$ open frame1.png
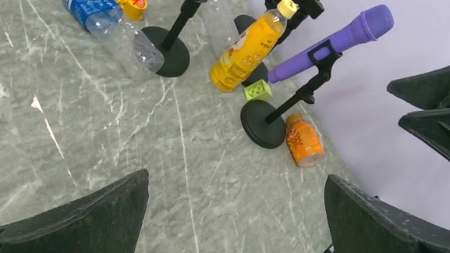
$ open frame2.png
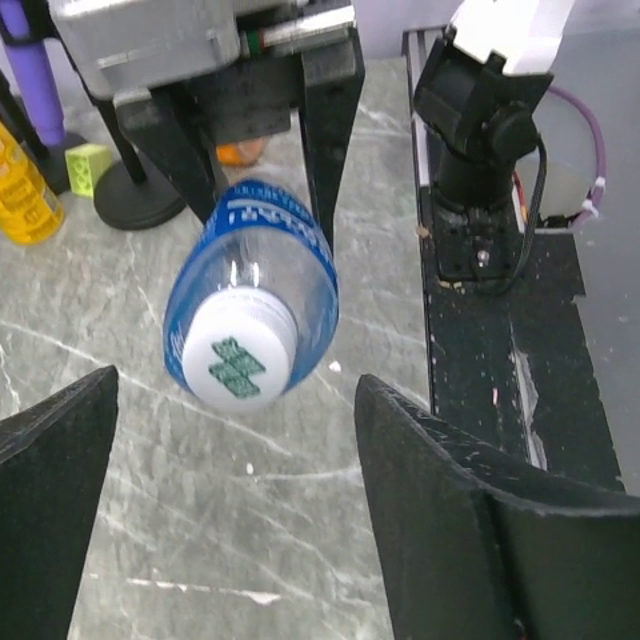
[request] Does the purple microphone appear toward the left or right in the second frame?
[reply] left
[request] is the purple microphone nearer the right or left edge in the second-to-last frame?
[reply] right
